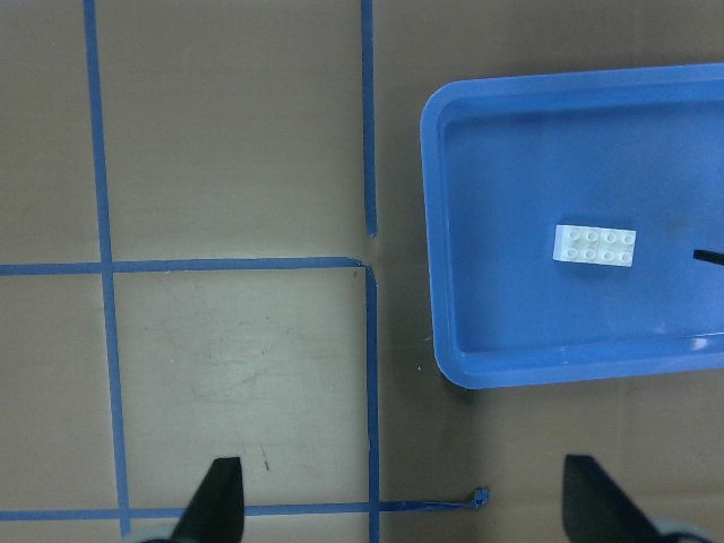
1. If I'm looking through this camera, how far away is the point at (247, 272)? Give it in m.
0.482
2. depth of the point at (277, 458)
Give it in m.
0.502
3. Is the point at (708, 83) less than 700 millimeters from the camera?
yes
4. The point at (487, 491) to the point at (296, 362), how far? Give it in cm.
22.3
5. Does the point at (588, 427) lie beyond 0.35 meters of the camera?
yes
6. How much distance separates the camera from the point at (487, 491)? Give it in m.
0.509
